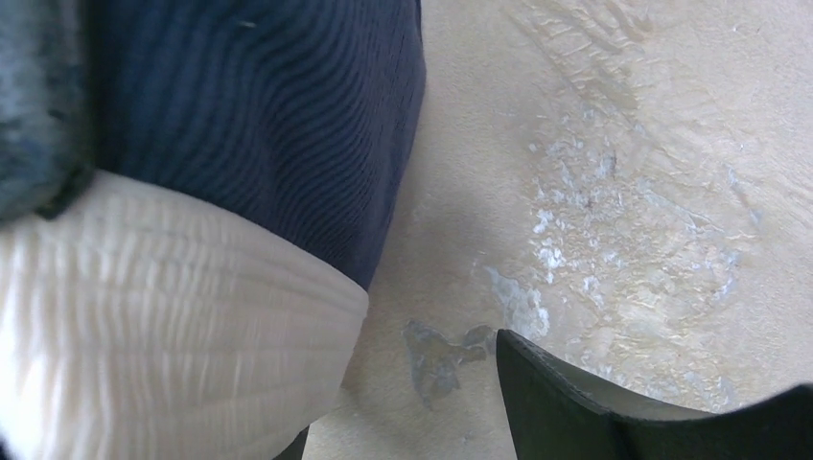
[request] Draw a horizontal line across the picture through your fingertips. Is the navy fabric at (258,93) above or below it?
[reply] above
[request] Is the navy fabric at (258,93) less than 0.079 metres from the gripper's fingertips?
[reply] nope
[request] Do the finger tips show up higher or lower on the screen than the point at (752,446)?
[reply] higher
